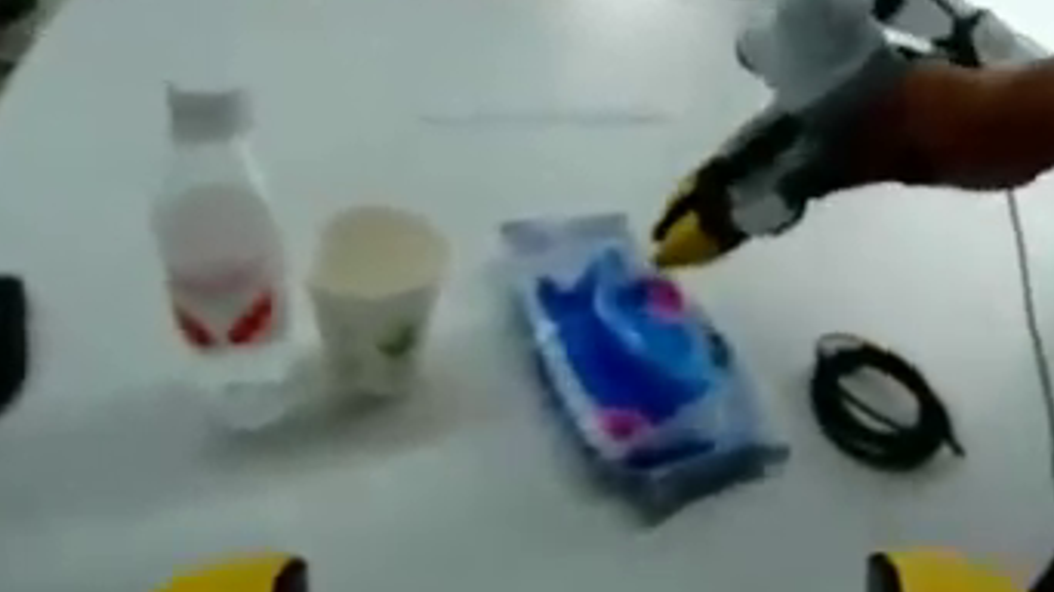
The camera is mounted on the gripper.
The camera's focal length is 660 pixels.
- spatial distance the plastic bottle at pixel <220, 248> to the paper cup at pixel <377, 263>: 9.2 centimeters
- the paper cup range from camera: 30.5 centimeters
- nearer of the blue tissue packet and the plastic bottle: the plastic bottle
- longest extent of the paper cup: 9.5 centimeters
